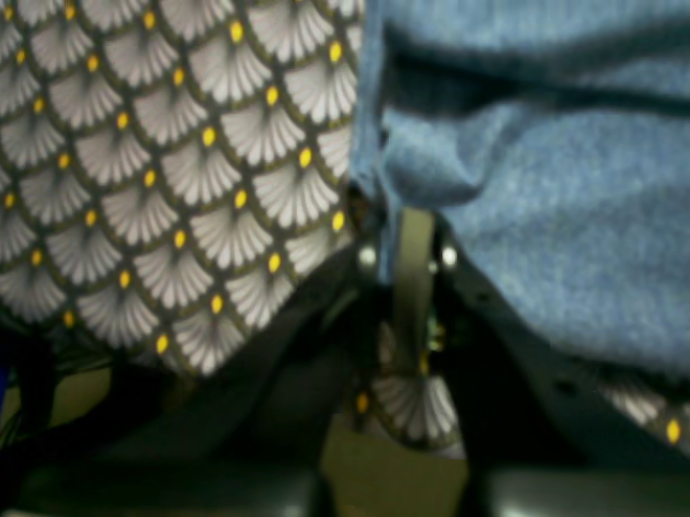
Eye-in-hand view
Checking: how far is point (634, 257) from my camera right now? Use centimeters. 10.7
how far apart point (36, 245) and point (634, 257)
Use centimeters. 22.1
Tell me the distance from the viewpoint to point (75, 192). Use centimeters. 17.2
